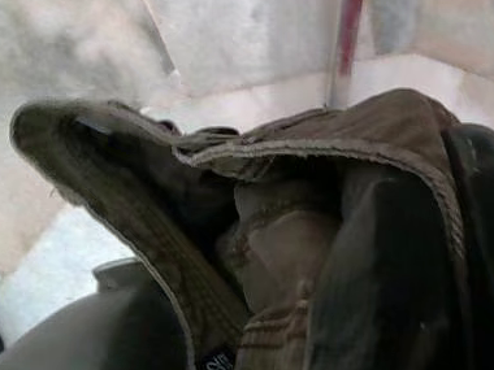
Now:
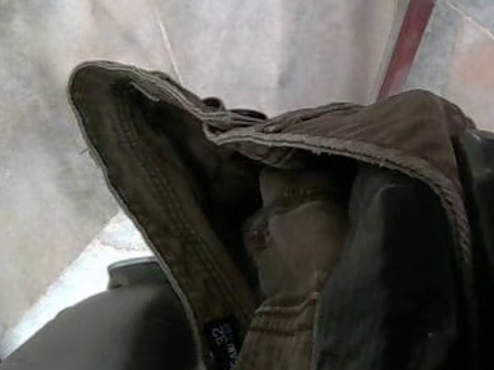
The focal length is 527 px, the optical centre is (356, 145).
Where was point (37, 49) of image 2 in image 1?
[9, 0]
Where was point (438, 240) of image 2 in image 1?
on the gripper
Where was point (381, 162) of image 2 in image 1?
on the gripper
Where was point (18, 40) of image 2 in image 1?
out of view
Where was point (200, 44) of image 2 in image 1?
out of view
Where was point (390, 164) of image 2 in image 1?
on the gripper
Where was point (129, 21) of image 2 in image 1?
out of view
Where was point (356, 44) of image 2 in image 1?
out of view
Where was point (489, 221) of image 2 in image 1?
on the gripper
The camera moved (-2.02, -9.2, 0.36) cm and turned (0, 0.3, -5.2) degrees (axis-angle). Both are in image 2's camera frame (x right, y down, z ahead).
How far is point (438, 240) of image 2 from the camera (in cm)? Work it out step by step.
Match in image 1: it moves with the camera, so can't triangulate
Depth: about 6.2 cm
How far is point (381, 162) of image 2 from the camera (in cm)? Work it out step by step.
Match in image 1: it moves with the camera, so can't triangulate
Depth: about 7.6 cm
